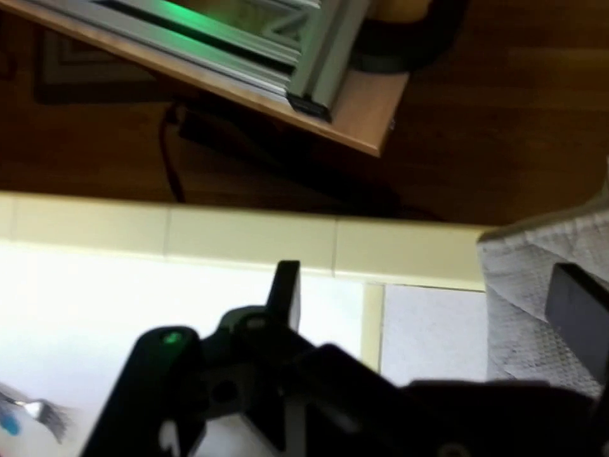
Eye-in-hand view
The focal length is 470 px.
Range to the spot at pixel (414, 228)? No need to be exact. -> 39 cm.
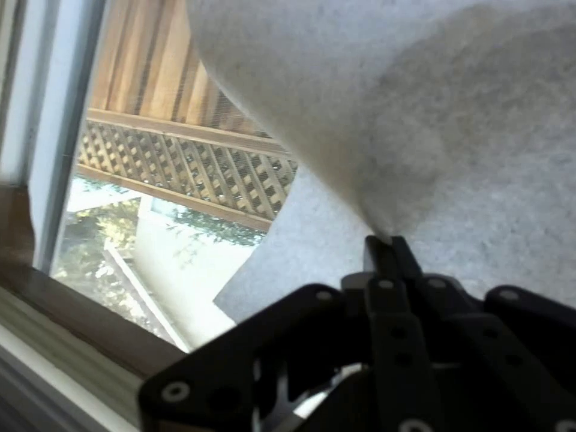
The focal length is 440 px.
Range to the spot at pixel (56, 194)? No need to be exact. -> 52 cm.
